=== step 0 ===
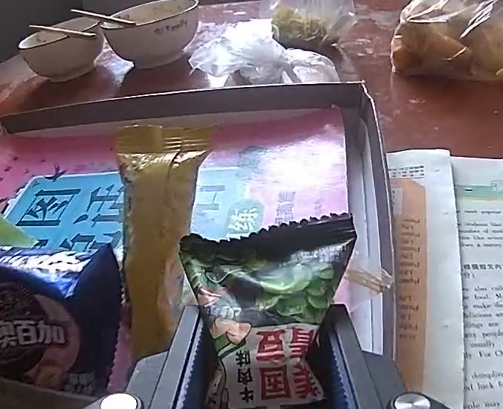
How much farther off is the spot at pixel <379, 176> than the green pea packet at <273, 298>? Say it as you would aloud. One hundred four millimetres
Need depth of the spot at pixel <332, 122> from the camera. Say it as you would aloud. Two hundred eighty-five millimetres
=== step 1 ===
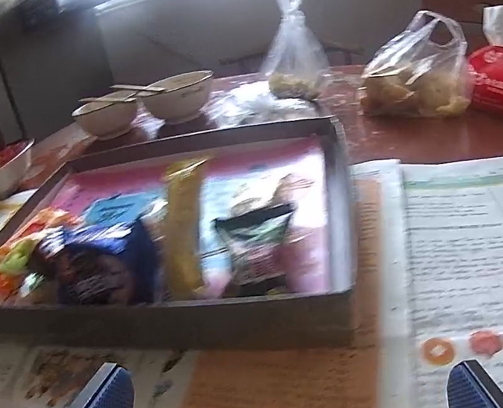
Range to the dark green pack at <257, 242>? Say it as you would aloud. Two hundred three millimetres
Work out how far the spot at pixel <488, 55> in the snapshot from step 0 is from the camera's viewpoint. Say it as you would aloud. Three hundred forty millimetres
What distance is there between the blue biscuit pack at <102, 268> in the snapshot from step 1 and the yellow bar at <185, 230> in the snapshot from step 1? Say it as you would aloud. Fifty-two millimetres
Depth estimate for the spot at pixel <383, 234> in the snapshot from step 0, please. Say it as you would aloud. One hundred eighty-eight millimetres
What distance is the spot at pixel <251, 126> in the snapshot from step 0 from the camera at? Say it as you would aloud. Three hundred ten millimetres
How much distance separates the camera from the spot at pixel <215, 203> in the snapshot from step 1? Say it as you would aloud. Three hundred eleven millimetres
